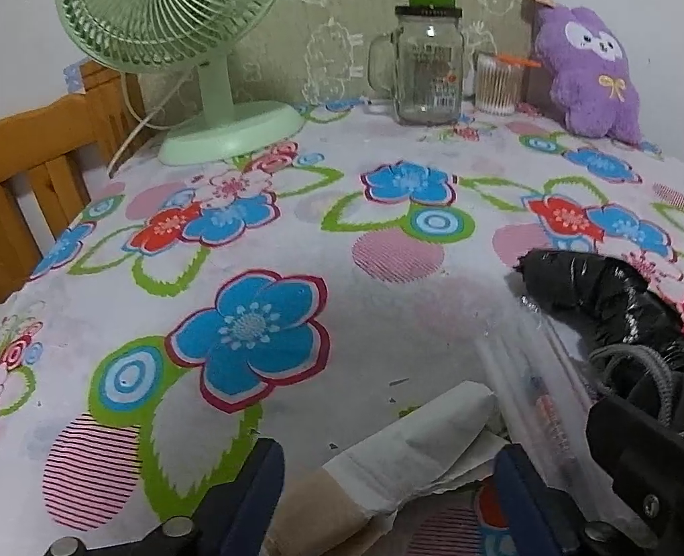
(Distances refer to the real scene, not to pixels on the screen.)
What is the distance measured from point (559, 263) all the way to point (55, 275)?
344 millimetres

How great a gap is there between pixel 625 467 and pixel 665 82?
2.522 feet

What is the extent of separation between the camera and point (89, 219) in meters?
0.341

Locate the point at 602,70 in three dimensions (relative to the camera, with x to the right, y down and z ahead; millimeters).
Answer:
(312, -279, 397)

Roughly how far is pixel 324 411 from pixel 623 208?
292 millimetres

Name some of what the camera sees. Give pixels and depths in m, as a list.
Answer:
- rolled beige-and-white cloth (382,482): 0.119 m
- flower-print bench (114,408): 0.169 m

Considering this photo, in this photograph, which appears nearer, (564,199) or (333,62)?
(564,199)

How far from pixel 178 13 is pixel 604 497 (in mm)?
417

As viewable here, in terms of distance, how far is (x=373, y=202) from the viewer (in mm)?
295

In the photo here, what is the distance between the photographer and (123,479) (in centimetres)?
14.0

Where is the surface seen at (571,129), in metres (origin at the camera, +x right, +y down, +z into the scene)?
(0.274, -0.195, 0.433)

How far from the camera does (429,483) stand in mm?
120

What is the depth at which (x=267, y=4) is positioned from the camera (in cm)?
31.3

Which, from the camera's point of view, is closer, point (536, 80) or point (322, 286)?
point (322, 286)

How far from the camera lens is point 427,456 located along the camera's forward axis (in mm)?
125

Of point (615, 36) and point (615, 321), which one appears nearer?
point (615, 321)

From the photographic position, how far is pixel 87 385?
0.182 m

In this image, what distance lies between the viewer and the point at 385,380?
0.171m
